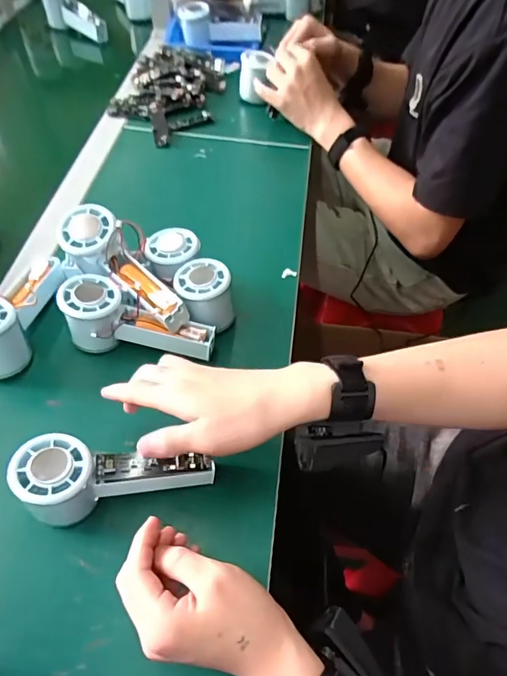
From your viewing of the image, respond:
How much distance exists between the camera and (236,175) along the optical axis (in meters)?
0.777

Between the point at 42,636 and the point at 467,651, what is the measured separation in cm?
33.4

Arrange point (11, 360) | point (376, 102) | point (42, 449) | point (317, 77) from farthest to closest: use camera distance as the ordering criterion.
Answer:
1. point (376, 102)
2. point (317, 77)
3. point (11, 360)
4. point (42, 449)

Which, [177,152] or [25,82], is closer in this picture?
[177,152]

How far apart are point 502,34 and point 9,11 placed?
3.187ft

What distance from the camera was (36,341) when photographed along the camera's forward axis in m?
0.494

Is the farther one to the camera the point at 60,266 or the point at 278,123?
the point at 278,123

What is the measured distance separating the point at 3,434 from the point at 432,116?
0.639 meters

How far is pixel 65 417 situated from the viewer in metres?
0.435

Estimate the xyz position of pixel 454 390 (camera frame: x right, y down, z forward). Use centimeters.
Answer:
(15.8, 4.4, 35.4)

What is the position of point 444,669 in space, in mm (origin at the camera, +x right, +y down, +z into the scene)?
(156, 271, 334)

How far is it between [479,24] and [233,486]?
577 mm

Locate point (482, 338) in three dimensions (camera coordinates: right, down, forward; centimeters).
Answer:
(19.1, 0.3, 38.3)

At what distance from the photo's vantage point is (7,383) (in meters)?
0.459

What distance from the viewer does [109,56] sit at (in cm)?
105.5

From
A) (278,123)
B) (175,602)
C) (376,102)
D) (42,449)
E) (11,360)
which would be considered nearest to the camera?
(175,602)

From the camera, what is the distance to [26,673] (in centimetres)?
29.4

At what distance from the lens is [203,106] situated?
0.837 meters

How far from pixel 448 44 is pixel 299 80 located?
0.209 meters

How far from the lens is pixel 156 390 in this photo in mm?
357

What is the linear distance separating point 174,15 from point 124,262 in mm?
748

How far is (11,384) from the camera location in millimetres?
459
